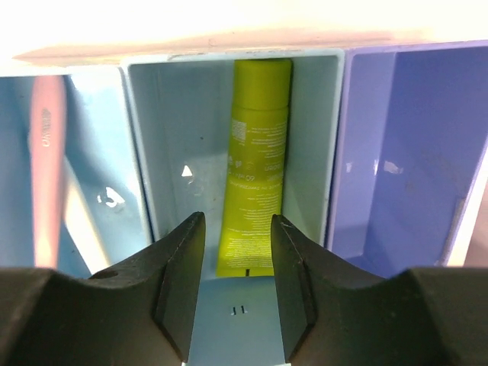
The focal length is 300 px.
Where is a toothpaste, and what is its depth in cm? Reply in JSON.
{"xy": [255, 137], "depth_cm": 15.7}
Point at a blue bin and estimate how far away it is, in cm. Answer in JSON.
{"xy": [156, 152], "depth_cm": 14.3}
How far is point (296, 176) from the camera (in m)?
0.163
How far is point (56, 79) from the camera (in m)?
0.142
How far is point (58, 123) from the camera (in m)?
0.147
